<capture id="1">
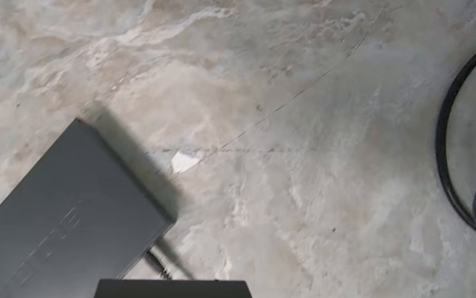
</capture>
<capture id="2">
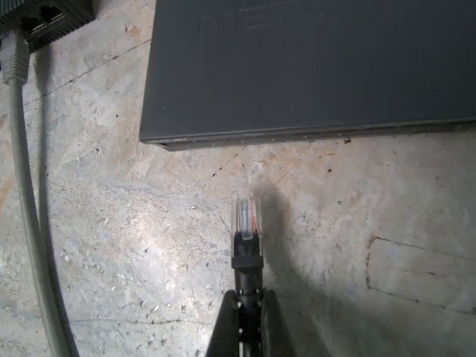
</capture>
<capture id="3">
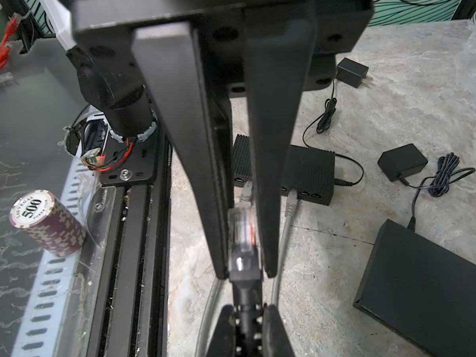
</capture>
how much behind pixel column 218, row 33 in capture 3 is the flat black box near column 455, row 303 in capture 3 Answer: ~17.7 centimeters
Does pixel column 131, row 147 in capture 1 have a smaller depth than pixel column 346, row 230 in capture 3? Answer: yep
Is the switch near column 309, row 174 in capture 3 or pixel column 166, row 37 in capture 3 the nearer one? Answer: pixel column 166, row 37 in capture 3
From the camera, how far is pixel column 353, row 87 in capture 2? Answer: ~9.0 centimeters
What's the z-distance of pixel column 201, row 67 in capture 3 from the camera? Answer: ~7.6 centimeters
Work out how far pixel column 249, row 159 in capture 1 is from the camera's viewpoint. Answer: ~25.0 centimeters
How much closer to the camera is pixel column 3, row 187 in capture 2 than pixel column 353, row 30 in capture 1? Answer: 10.3 centimeters
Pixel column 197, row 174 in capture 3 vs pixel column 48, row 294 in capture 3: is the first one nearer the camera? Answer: yep
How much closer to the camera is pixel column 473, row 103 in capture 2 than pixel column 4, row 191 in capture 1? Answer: 17.0 centimeters
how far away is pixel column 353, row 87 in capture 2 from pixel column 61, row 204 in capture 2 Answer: ~15.7 centimeters
